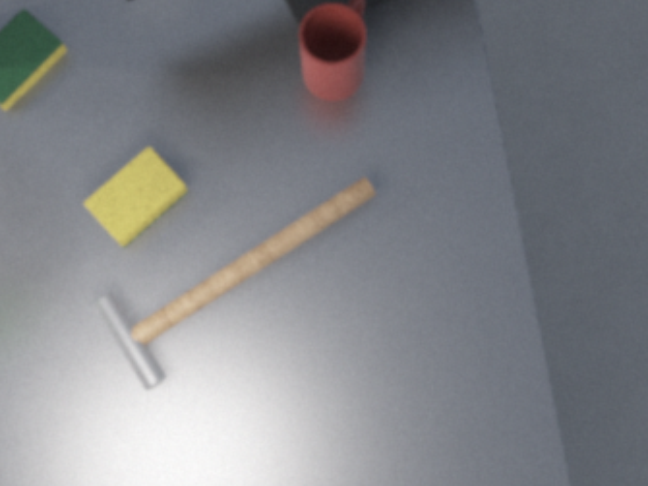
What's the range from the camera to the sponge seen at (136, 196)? 1.33m
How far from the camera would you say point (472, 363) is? 1.31m
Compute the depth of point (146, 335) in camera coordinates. 1.30m
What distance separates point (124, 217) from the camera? 1.32m
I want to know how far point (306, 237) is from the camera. 1.32m
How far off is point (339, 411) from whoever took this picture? 1.30m
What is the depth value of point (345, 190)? 1.33m
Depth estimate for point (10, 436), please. 1.30m
